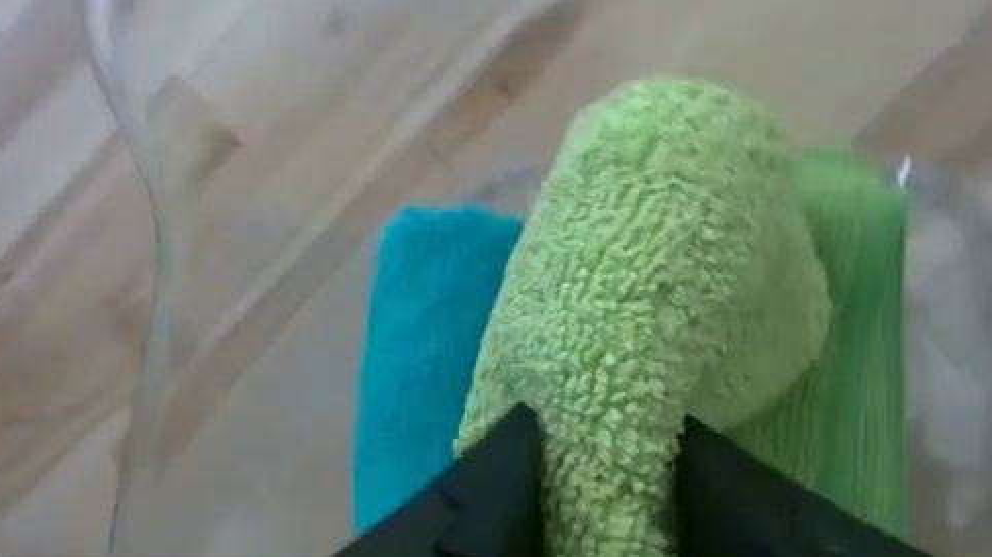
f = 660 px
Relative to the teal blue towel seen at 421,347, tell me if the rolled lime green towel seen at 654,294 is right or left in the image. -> Right
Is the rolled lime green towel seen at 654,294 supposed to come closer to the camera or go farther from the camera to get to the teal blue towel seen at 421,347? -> Farther
